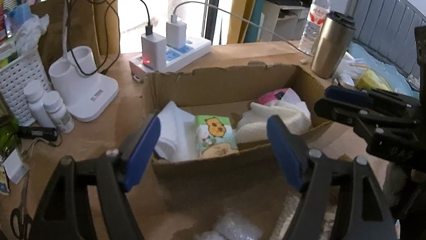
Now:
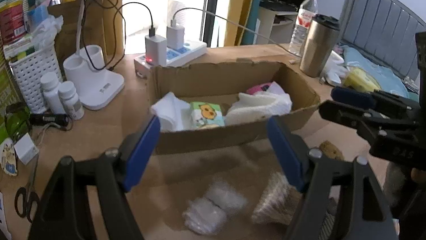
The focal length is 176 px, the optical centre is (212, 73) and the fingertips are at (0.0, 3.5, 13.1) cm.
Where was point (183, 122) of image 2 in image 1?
[186, 139]
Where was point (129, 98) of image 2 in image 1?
[123, 107]
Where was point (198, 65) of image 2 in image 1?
[203, 70]
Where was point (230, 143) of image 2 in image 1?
[242, 164]
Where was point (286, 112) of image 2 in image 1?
[306, 128]
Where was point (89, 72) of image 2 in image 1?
[78, 78]
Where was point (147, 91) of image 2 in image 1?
[143, 102]
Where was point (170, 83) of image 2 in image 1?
[170, 92]
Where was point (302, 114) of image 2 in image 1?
[322, 129]
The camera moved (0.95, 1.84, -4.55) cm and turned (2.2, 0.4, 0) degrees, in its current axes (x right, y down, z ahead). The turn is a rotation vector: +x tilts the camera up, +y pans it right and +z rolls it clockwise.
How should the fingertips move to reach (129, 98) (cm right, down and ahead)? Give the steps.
Match in image 1: (123, 107)
Lens distortion: too large to triangulate
Depth by eye ≈ 29.5 cm
Right of the camera ≈ -15.3 cm
Down from the camera ≈ 4.6 cm
Offset = (right, down, depth) - fingertips = (-15.3, 4.6, 29.5) - (0.0, 3.5, 13.1) = (-15.3, 1.1, 16.4) cm
Between the fingers? no
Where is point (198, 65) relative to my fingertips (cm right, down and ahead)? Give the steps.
Match in image 1: (203, 70)
Lens distortion: small
With the camera's turn undone = (203, 70) rotated by (-2.2, -0.4, 0) degrees = (202, 77)
Disparity in y = 77 - 65 = 12 px
Pixels from centre = 77 - 73 = 4 px
Depth = (focal length * move down - pixels from centre * move ahead) / disparity = (176 * 1.84 - 4 * (-4.55)) / 12 = (323.84 - (-18.2)) / 12 = 342.04 / 12 = 28.5 cm
Right of the camera = (x - centre x) * depth / focal length = (198 - 212) * 28.5 / 176 = -2.3 cm
Down from the camera = (y - centre y) * depth / focal length = (65 - 73) * 28.5 / 176 = -1.3 cm
Offset = (right, down, depth) - fingertips = (-2.3, -1.3, 28.5) - (0.0, 3.5, 13.1) = (-2.3, -4.8, 15.4) cm
Between the fingers? no
